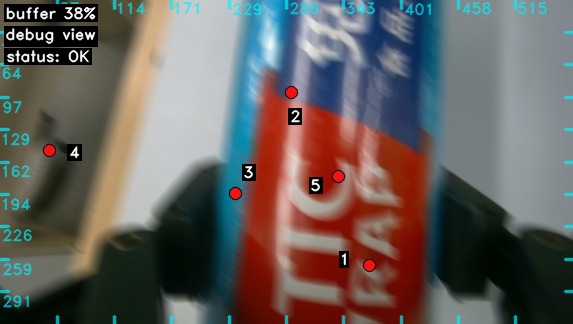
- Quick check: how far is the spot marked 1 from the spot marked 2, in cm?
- The 3D distance between the spot marked 1 and the spot marked 2 comes to 4.3 centimetres.
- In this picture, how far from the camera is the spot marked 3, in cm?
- The spot marked 3 sits 7.4 centimetres from the camera.
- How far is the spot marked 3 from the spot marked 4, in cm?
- The distance from the spot marked 3 to the spot marked 4 is 175.3 centimetres.
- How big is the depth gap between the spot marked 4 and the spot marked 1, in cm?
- The spot marked 4 is farther from the camera than the spot marked 1 by 134.4 centimetres.
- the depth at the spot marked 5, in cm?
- The spot marked 5 sits 6.6 centimetres from the camera.
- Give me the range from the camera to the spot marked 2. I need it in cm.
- The distance from the camera to the spot marked 2 is 7.1 centimetres.
